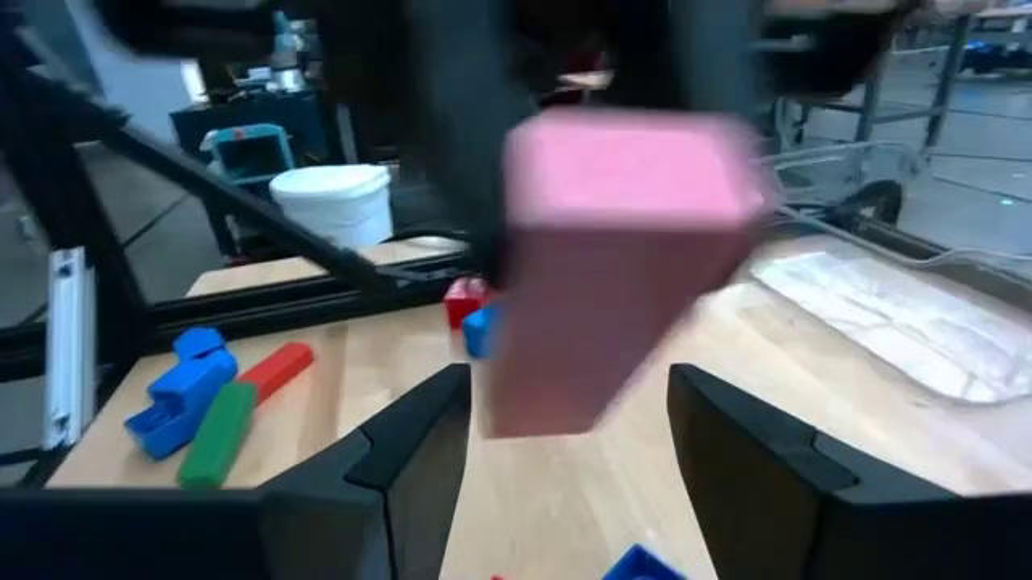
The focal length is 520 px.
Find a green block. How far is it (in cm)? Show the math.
Location: (220, 437)
Edge pixels: (200, 427), (239, 447)
Apparent size = sqrt((239 - 200)^2 + (447 - 427)^2) = 44 px
True size ≈ 2.8 cm
Depth = focal length * true size / apparent size = 520 * 2.8 / 44 = 33.1 cm
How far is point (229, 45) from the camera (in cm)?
12.2
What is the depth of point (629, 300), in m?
0.06
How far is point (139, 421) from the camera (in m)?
0.35
